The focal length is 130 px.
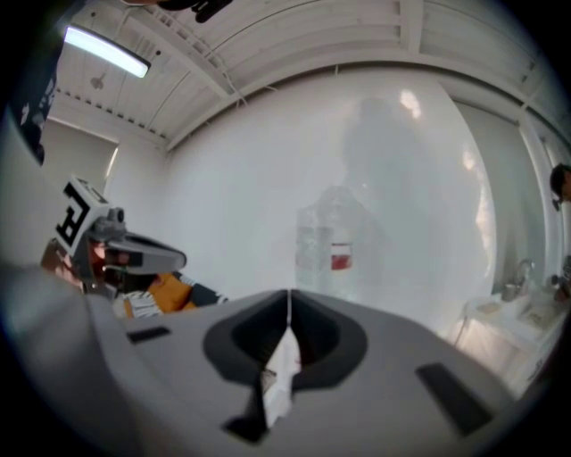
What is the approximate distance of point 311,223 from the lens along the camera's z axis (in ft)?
1.700

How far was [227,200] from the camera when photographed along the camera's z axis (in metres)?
1.103

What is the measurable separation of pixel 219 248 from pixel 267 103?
1510 millimetres

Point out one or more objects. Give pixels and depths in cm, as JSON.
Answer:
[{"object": "bottle", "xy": [326, 246], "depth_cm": 48.4}]

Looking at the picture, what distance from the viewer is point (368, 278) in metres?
0.620

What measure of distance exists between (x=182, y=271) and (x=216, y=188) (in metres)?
1.096

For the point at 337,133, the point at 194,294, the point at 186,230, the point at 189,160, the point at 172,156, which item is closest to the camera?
the point at 337,133

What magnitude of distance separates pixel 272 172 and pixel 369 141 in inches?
27.15

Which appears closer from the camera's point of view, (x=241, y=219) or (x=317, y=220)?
(x=317, y=220)

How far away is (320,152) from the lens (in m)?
0.810

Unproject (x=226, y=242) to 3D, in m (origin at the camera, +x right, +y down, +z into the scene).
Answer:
(-0.520, 0.141, 1.047)

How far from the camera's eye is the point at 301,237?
545 mm

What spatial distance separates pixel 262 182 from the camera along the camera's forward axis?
964mm

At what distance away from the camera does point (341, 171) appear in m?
0.743

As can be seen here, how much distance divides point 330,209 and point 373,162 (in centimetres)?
48.1

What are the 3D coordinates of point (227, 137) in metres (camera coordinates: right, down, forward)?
(-0.680, -0.983, 1.263)

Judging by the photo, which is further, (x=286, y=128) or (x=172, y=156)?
(x=172, y=156)

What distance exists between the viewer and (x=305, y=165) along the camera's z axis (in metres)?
0.842
